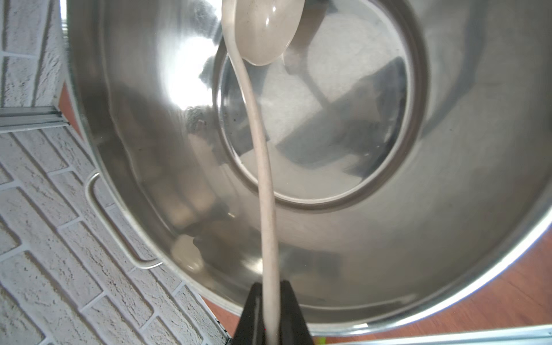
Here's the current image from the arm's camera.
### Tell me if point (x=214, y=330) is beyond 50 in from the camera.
Nope.

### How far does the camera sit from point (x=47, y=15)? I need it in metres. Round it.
Roughly 0.38 m.

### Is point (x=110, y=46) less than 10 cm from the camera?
Nope.

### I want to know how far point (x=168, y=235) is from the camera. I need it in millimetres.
Point (x=168, y=235) sits about 182 mm away.

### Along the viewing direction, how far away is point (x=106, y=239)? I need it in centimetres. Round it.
Approximately 46 cm.

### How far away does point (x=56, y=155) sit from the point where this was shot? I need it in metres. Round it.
About 0.46 m.

